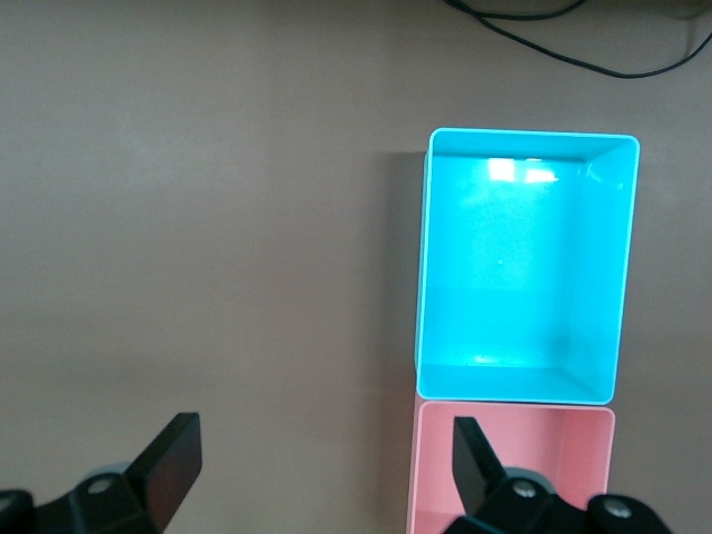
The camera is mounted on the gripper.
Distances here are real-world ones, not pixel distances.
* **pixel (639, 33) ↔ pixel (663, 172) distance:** 0.188m
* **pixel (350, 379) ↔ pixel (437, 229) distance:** 0.246m
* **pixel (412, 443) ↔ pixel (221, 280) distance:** 0.360m
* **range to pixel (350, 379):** 0.618m
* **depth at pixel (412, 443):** 0.626m
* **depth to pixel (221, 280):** 0.605m
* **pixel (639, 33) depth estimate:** 0.567m
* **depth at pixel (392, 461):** 0.630m
